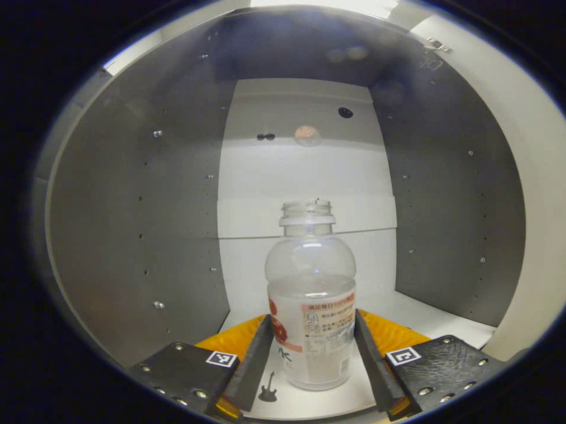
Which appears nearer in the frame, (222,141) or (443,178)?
(443,178)

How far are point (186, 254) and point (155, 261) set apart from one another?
0.064m

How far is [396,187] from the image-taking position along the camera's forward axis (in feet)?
1.155

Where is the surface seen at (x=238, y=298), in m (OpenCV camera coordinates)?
(-0.091, 0.188, 0.323)

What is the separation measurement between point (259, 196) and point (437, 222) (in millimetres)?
324

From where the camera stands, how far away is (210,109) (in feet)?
0.850

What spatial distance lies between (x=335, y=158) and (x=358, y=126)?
0.129 meters

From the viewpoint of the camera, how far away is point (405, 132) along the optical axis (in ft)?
0.956

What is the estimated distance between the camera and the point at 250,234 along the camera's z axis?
0.338m

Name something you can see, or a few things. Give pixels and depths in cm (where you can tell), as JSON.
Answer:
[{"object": "cabinet door", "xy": [543, 224]}, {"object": "open cabinet", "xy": [437, 321], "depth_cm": 17.3}, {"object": "clear plastic bottle", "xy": [311, 294]}]

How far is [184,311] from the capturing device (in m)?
0.156

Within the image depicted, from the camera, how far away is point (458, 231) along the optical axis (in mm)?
186

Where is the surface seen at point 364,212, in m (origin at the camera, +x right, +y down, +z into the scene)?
(0.164, 0.002, 0.356)

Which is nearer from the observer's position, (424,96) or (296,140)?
(424,96)

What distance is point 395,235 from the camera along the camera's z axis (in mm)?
357

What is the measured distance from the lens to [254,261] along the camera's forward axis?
13.11 inches

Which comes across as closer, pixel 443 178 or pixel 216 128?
pixel 443 178

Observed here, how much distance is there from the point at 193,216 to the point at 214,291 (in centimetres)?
13.9
